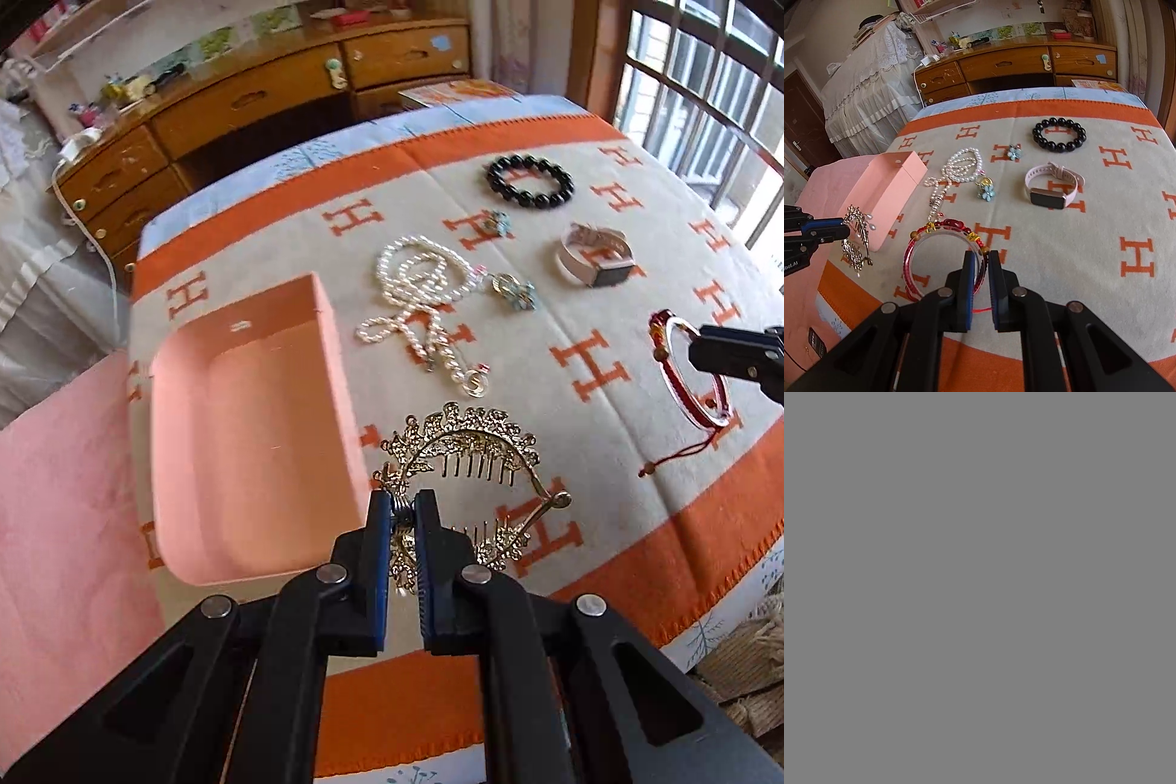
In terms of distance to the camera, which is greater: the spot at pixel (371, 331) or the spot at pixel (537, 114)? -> That's the spot at pixel (537, 114).
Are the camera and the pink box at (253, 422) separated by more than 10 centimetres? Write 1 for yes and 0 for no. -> 1
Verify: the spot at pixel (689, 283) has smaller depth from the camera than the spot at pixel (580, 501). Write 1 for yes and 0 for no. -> 0
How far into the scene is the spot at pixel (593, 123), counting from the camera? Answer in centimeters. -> That's 36.6 centimetres.
